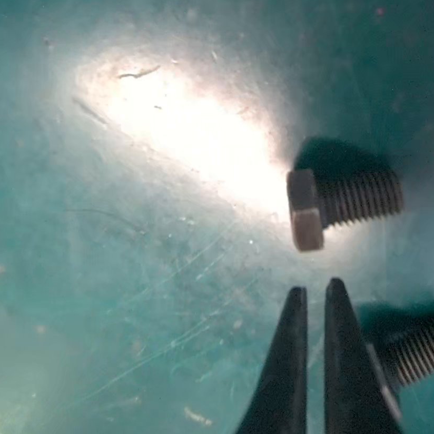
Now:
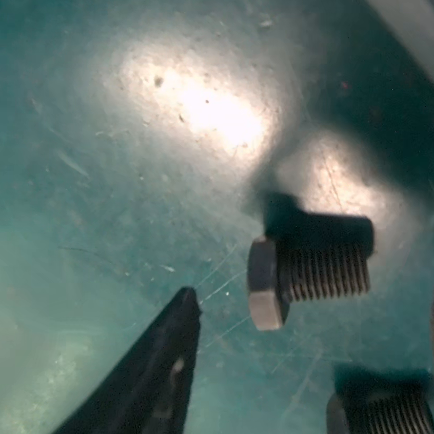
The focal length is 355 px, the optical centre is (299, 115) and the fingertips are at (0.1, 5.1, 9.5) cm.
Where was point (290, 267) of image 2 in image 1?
[324, 195]
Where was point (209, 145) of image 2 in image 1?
[242, 80]
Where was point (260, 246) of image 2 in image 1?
[298, 174]
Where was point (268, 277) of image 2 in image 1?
[311, 198]
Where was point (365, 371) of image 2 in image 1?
[388, 309]
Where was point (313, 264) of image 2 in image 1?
[351, 187]
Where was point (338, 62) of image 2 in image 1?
out of view
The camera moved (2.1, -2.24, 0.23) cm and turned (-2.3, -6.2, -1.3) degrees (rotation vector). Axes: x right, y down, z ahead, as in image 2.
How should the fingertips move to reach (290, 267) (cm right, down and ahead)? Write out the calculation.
Match in image 1: (324, 195)
Lens distortion: small
Corrected for the turn = (324, 195) rotated by (2.3, 6.2, 1.3) degrees = (361, 182)
Disparity in y = 182 - 267 = -85 px
Pixels from centre = 182 - 115 = 67 px
Depth = (focal length * move down - pixels from centre * move ahead) / disparity = (355 * (-2.24) - 67 * 0.23) / (-85) = (-795.2 - 15.41) / (-85) = -810.61 / (-85) = 9.5 cm
Right of the camera: about -0.2 cm
Down from the camera: about 3.8 cm
From the fingertips = (right, down, depth) - fingertips = (-0.2, 3.8, 9.5) - (0.1, 5.1, 9.5) = (-0.3, -1.3, 0.0) cm
Would the fingertips close on that exact spot? maybe
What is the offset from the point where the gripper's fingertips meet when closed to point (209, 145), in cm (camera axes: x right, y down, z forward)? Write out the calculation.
Match in image 1: (242, 80)
Lens distortion: small
Corrected for the turn = (242, 80) rotated by (2.3, 6.2, 1.3) degrees = (282, 65)
Disparity in y = 65 - 145 = -80 px
Pixels from centre = 65 - 115 = -50 px
Depth = (focal length * move down - pixels from centre * move ahead) / disparity = (355 * (-2.24) - (-50) * 0.23) / (-80) = (-795.2 - (-11.5)) / (-80) = -783.7 / (-80) = 9.8 cm
Right of the camera = (x - centre x) * depth / focal length = (209 - 299) * 9.8 / 355 = -2.5 cm
Down from the camera = (y - centre y) * depth / focal length = (145 - 115) * 9.8 / 355 = 0.8 cm
From the fingertips = (right, down, depth) - fingertips = (-2.5, 0.8, 9.8) - (0.1, 5.1, 9.5) = (-2.6, -4.3, 0.3) cm
Would the fingertips close on that exact spot? no
